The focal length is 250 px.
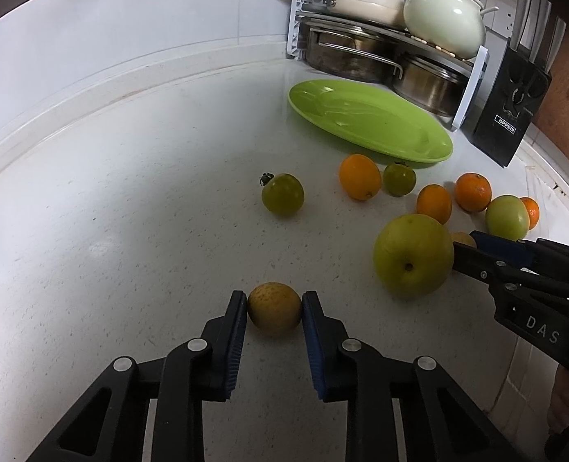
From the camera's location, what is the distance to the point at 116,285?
0.127 metres

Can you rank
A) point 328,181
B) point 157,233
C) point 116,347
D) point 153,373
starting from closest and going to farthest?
1. point 153,373
2. point 116,347
3. point 157,233
4. point 328,181

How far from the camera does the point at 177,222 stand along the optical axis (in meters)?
0.161

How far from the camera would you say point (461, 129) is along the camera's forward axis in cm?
36.5

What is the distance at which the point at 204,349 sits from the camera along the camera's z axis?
2.78 inches

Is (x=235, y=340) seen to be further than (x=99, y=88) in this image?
No

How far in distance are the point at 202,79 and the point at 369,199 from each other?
0.354 m

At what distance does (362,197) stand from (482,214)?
0.507ft

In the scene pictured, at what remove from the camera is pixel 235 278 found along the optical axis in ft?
0.461

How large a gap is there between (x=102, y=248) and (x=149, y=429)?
0.397 ft

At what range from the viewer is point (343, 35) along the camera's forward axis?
348 millimetres

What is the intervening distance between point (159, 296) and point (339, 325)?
0.099 m

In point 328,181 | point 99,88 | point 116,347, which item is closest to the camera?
point 116,347

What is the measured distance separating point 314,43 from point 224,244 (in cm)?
46.3

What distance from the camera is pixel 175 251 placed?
0.147 m

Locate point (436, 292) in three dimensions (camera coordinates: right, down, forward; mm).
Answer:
(103, 41, 145)

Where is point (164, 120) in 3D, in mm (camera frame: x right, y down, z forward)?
(-142, -132, 255)

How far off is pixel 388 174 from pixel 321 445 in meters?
0.194

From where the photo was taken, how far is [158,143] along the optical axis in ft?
0.729

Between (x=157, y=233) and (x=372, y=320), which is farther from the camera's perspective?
(x=157, y=233)

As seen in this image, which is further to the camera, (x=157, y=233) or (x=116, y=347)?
(x=157, y=233)

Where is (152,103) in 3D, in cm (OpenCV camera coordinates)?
(-18.7, -18.4, 29.0)

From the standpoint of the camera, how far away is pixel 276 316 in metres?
0.108
